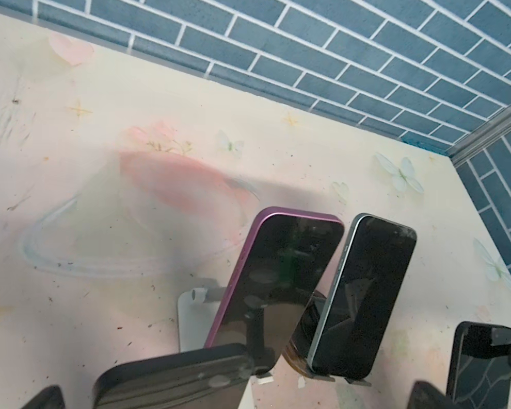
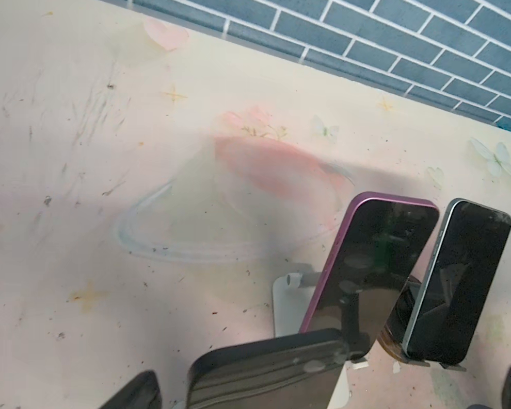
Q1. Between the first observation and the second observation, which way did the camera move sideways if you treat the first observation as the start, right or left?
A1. left

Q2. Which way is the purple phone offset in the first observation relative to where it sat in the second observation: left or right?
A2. left

